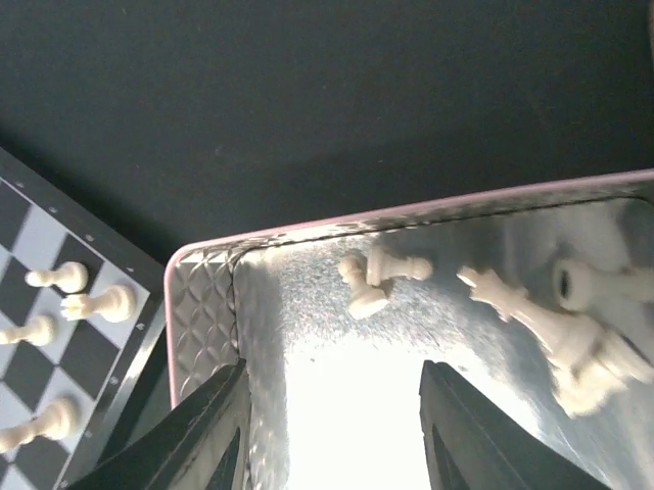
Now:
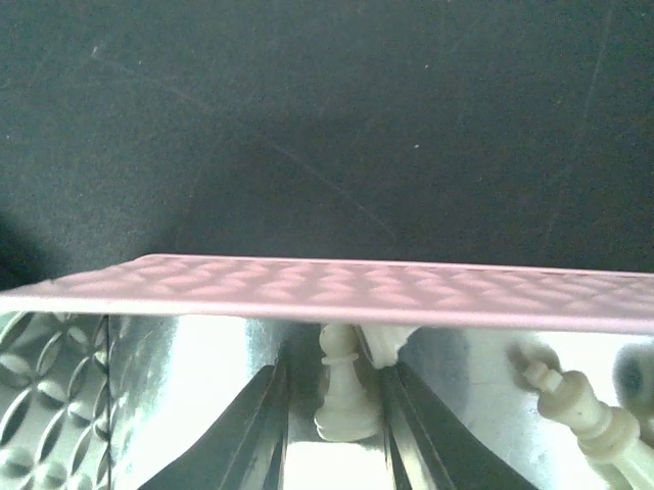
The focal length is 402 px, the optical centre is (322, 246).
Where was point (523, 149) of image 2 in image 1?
[441, 149]
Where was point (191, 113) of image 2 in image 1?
[264, 171]
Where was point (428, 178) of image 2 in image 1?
[390, 177]
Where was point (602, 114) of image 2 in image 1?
[484, 119]
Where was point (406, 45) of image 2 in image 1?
[366, 110]
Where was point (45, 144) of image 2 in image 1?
[197, 201]
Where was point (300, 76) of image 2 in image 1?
[314, 139]
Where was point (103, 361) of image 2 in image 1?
[232, 307]
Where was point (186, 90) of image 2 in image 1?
[260, 160]
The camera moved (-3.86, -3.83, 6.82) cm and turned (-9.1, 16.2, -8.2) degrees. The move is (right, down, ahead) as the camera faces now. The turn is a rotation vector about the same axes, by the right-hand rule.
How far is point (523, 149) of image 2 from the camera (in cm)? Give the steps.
In image 1: (441, 149)
Lens distortion: small
With the camera's turn undone = (441, 149) rotated by (9.1, -16.2, 8.2) degrees = (344, 95)
Disparity in x = 344 − 523 = -179 px
Pixels from centre = 344 − 322 = 22 px
Depth = (focal length × move right − pixels from centre × move ahead) / disparity = (402 × (-3.86) − 22 × 6.82) / (-179) = (-1551.72 − 150.04) / (-179) = -1701.76 / (-179) = 9.5 cm
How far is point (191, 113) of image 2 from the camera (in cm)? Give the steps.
In image 1: (264, 171)
Lens distortion: small
With the camera's turn undone = (264, 171) rotated by (9.1, -16.2, 8.2) degrees = (152, 75)
Disparity in x = 152 − 191 = -39 px
Pixels from centre = 152 − 322 = -170 px
Depth = (focal length × move right − pixels from centre × move ahead) / disparity = (402 × (-3.86) − (-170) × 6.82) / (-39) = (-1551.72 − (-1159.4)) / (-39) = -392.32 / (-39) = 10.1 cm
